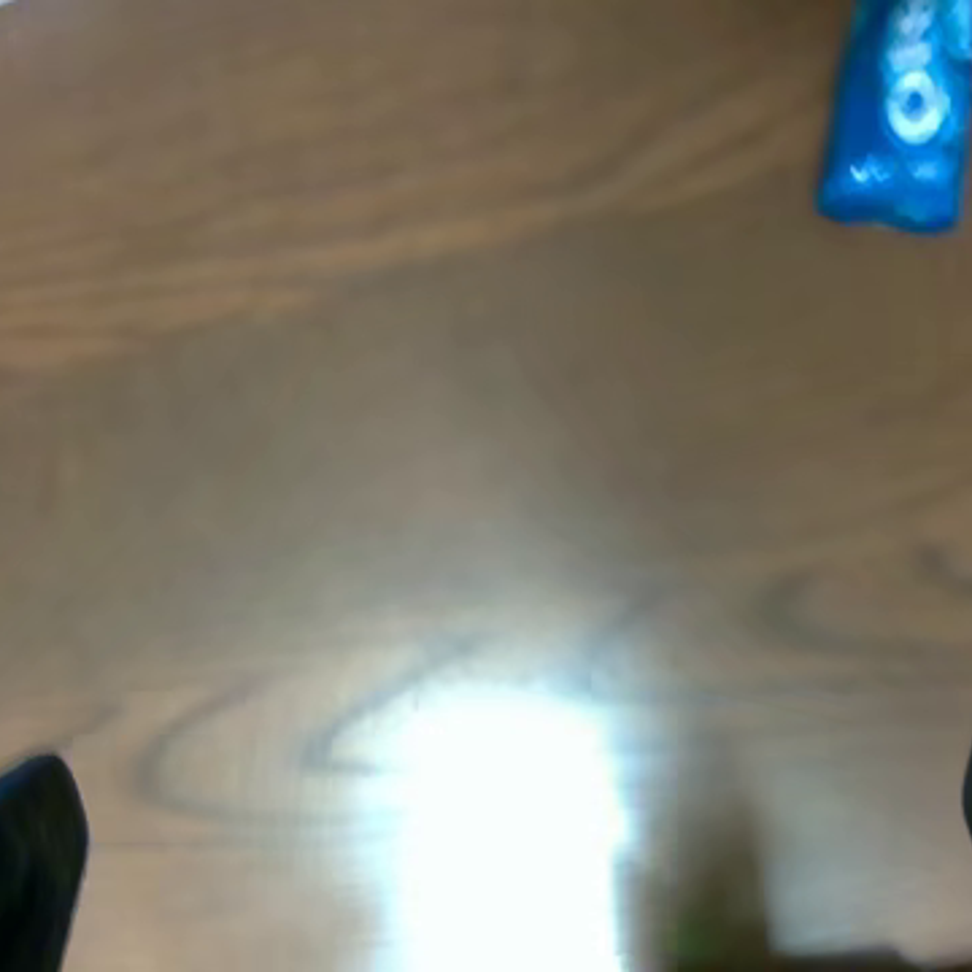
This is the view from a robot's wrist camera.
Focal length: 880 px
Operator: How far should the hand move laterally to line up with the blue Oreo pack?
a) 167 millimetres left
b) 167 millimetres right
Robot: b
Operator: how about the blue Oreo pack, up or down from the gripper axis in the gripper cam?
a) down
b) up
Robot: b
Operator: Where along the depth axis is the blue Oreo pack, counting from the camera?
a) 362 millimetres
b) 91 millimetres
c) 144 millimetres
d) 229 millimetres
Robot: a
